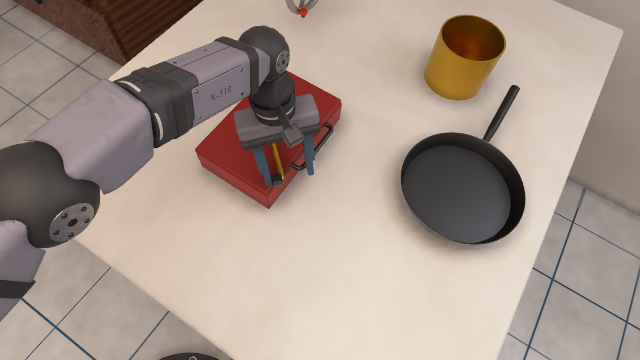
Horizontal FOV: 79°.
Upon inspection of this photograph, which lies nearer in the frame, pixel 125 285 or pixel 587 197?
pixel 125 285

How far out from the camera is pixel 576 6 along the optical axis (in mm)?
1251

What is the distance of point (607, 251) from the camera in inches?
65.22

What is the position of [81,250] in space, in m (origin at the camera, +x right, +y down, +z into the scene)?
(-0.947, 0.280, 1.548)

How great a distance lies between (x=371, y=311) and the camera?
72.4cm

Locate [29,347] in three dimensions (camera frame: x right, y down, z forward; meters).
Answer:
(-1.030, 0.594, 1.382)

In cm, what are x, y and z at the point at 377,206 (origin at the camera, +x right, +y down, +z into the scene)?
(12.1, 5.6, 82.2)

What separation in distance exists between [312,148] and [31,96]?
185.0 centimetres

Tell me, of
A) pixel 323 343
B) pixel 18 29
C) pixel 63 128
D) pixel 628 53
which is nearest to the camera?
pixel 63 128

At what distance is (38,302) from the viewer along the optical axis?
1452 millimetres

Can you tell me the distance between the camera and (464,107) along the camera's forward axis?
95.6cm

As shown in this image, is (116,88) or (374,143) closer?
(116,88)

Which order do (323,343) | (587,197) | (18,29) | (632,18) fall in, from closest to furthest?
(323,343) < (632,18) < (587,197) < (18,29)

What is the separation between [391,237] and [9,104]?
1989 mm

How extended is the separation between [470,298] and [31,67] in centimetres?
225.8

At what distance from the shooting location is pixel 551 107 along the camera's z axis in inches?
38.15

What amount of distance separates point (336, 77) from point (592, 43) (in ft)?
2.400

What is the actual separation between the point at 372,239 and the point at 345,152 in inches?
8.25

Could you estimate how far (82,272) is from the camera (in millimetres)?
1510

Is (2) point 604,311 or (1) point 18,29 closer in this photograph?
(2) point 604,311

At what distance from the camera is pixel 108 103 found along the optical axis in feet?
1.136

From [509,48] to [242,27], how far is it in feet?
2.371

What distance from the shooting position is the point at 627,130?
147.0cm
